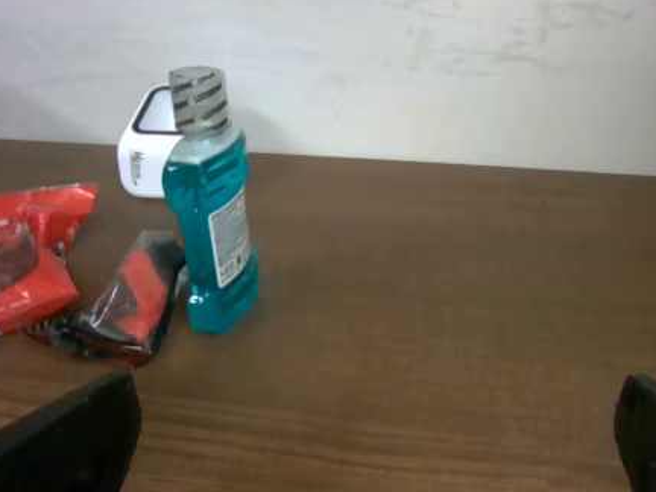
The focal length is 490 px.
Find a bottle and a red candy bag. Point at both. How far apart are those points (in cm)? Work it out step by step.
Bottle: pixel (205, 170), depth ≈ 28.7 cm
Red candy bag: pixel (6, 287), depth ≈ 32.3 cm
Gap in the image plane ≈ 16.3 cm
Depth gap = 32.3 - 28.7 = 3.6 cm
Distance = sqrt(gap in the image plane^2 + depth gap^2) = sqrt(16.3^2 + 3.6^2) = 16.7 cm
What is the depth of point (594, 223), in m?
0.508
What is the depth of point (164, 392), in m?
0.303
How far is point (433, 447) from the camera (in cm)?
27.6
